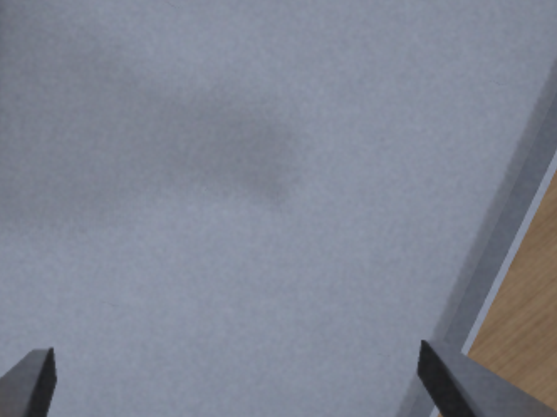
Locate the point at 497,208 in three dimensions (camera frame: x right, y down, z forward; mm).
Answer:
(55, 0, 172)

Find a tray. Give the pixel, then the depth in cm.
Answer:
(270, 134), 15.5 cm

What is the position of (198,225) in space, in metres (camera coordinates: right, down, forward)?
(-0.021, 0.004, 0.161)

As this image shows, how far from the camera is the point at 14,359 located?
16.7 cm

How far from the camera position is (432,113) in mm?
159

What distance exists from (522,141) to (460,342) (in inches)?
2.15

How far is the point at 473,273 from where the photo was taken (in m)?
0.18

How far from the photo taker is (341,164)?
16.1 centimetres

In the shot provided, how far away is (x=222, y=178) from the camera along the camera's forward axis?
0.16 m

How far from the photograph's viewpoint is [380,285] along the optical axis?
0.575 feet

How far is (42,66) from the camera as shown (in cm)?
14.0

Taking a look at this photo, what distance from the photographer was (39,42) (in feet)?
0.45
